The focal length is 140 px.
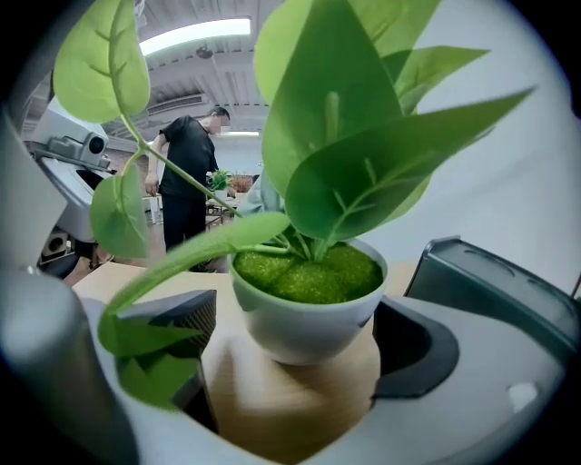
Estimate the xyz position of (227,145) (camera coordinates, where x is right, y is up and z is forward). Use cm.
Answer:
(-208.5, 273.2, 385.4)

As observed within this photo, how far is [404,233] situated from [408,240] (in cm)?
4.1

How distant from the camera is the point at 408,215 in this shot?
21.78 inches

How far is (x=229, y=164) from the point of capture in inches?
158.99

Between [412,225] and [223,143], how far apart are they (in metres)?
5.113

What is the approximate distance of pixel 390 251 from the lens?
0.664 m

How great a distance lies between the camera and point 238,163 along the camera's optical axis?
410.5cm

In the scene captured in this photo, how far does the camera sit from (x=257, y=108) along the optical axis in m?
2.633

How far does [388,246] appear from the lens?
68.3cm

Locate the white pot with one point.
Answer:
(304, 322)

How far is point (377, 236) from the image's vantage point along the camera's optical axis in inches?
30.29

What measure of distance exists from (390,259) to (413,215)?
0.889ft

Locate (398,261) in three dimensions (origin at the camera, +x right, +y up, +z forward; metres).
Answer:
(0.569, -0.169, 0.606)

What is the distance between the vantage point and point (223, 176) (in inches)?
38.85
